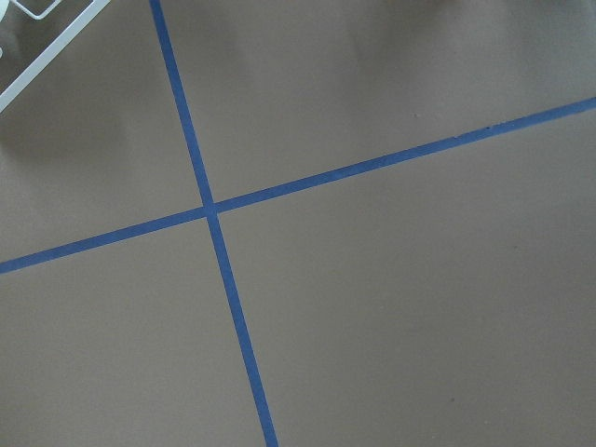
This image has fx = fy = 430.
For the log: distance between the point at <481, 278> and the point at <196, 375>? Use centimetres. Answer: 26.5 centimetres
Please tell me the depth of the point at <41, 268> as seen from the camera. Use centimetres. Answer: 38.6 centimetres
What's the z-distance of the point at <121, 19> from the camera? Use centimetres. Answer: 40.4 centimetres
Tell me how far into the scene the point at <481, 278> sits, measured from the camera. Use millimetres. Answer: 383 millimetres
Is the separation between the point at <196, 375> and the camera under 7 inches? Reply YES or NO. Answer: NO
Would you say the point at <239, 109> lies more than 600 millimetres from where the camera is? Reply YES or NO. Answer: NO
